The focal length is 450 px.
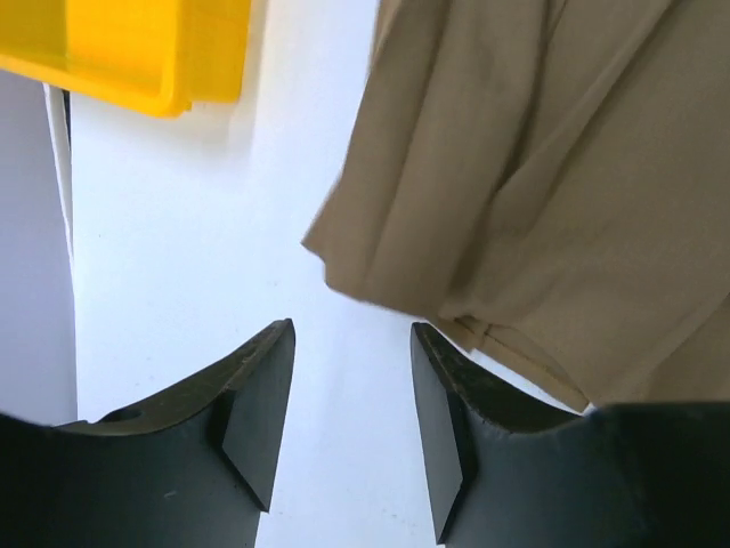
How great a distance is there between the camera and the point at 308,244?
0.285 meters

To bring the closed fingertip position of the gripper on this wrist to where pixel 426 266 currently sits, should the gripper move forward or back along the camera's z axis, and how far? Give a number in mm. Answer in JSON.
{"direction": "forward", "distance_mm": 73}

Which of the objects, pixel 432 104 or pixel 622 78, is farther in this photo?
pixel 432 104

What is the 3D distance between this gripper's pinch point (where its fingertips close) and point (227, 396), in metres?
0.068

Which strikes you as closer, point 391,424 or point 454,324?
point 454,324

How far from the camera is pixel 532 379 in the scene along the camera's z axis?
215 millimetres

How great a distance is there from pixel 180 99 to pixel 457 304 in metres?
0.195

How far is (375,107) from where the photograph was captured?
0.721ft

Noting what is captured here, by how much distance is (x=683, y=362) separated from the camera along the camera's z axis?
181 millimetres

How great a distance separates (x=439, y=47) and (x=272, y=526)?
370mm

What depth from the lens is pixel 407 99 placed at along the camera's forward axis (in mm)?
215

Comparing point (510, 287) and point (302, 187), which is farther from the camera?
point (302, 187)

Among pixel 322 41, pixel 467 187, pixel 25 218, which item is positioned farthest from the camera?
pixel 25 218

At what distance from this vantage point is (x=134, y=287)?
0.413 meters

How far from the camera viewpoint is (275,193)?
0.296 meters

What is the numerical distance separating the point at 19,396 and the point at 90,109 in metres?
0.328

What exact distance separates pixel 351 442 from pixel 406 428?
0.048 meters

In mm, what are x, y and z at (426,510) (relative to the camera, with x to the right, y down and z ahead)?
(36, 145, 279)

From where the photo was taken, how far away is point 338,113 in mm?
258

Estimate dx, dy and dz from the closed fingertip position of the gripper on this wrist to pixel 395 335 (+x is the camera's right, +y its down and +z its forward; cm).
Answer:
(2.2, 1.6, 11.5)

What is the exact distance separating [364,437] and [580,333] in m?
0.159

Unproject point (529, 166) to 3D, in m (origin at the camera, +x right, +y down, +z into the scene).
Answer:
(0.070, -0.050, 0.194)

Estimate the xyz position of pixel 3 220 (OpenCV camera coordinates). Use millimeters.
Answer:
(-355, -58, 430)

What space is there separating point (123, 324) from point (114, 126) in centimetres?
18.6

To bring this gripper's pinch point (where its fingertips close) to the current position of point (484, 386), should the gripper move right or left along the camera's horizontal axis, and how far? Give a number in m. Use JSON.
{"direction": "right", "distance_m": 0.029}

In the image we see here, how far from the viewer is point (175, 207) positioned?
357 mm

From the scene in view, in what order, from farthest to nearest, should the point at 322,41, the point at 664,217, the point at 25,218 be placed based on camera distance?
the point at 25,218 → the point at 322,41 → the point at 664,217
